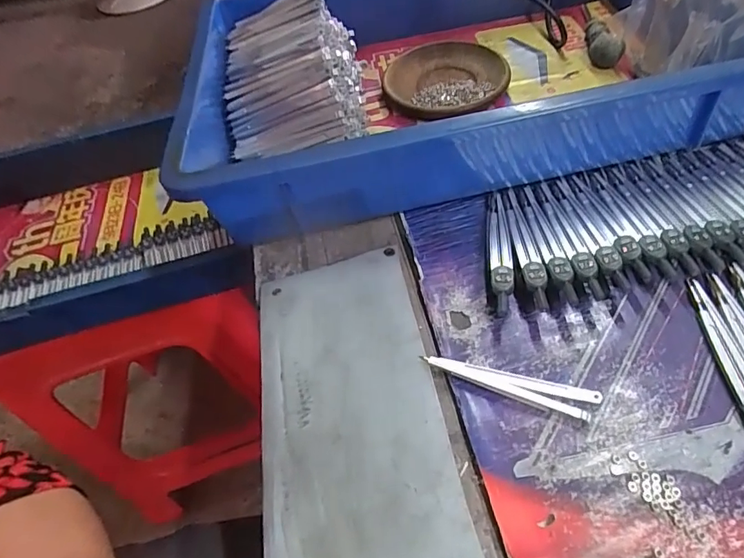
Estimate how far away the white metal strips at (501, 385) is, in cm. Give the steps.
Edges: (423, 360), (602, 399)
True size ≈ 10.1 cm
Size in the image = √((602 - 423)² + (399 - 360)²) = 183 px
Focal length ≈ 490 px
Depth = focal length · true size / size in the image = 490 · 10.1 / 183 = 27.0 cm
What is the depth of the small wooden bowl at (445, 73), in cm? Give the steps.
Edges: (383, 91), (509, 66)
True size ≈ 11.9 cm
Size in the image = √((509 - 383)² + (91 - 66)²) = 128 px
Depth = focal length · true size / size in the image = 490 · 11.9 / 128 = 45.6 cm
